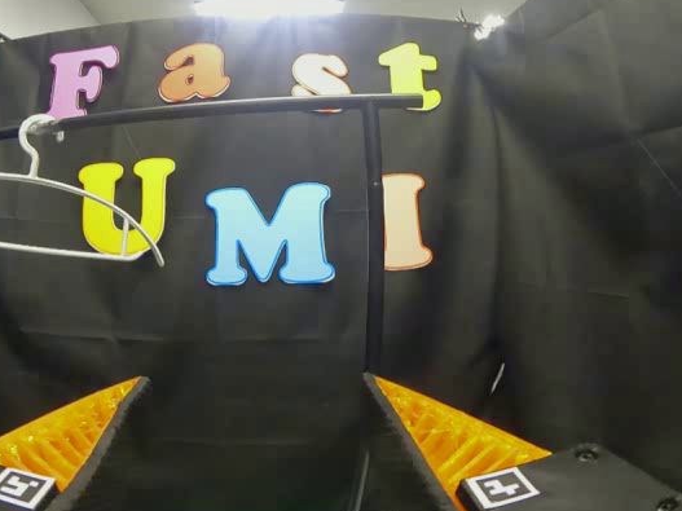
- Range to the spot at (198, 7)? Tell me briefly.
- Somewhere near 245.2 centimetres.
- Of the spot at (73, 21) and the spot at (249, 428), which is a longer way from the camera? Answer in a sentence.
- My answer is the spot at (73, 21).
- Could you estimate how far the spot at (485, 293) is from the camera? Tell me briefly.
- 102.7 centimetres from the camera.
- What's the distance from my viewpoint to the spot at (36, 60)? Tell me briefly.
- Somewhere near 99.3 centimetres.
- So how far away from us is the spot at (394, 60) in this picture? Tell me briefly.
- Maybe 116.1 centimetres.
